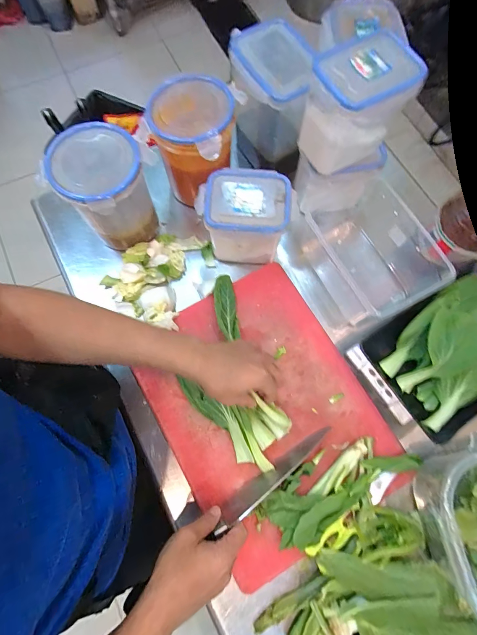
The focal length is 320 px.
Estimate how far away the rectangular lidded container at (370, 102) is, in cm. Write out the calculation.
Edges: (402, 40), (311, 164)
True size ≈ 21.0 cm
Size in the image = √((402 - 311)² + (164 - 40)²) = 154 px
Depth = focal length · true size / size in the image = 320 · 21.0 / 154 = 43.6 cm
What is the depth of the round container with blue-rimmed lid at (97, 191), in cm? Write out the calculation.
Edges: (56, 135), (157, 235)
True size ≈ 22.8 cm
Size in the image = √((157 - 56)² + (235 - 135)²) = 142 px
Depth = focal length · true size / size in the image = 320 · 22.8 / 142 = 51.4 cm
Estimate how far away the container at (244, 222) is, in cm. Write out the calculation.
Edges: (195, 206), (292, 206)
True size ≈ 15.7 cm
Size in the image = 292 - 195 = 97 px
Depth = focal length · true size / size in the image = 320 · 15.7 / 97 = 51.8 cm
